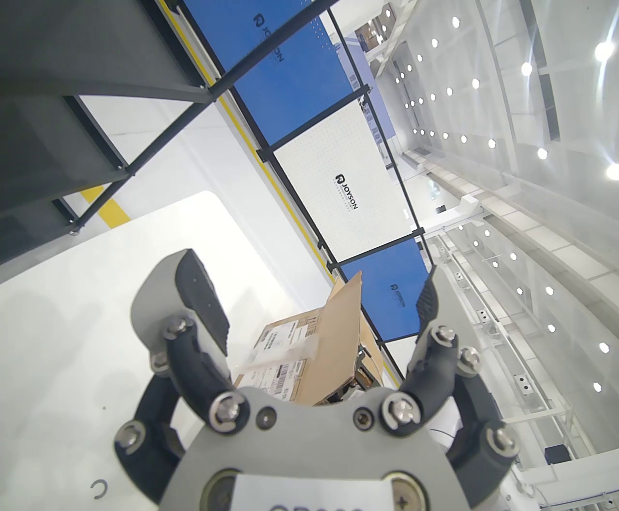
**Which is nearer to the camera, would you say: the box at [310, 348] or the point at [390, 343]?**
Should be the box at [310, 348].

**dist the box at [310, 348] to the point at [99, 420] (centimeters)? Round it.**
Looks like 29 centimeters.

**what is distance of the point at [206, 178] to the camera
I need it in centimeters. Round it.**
About 156 centimeters from the camera.

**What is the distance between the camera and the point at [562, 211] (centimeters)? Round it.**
Looks like 377 centimeters.

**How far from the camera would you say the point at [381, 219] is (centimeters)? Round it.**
262 centimeters or so.

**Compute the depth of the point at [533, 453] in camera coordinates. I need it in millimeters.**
The depth is 4327 millimeters.

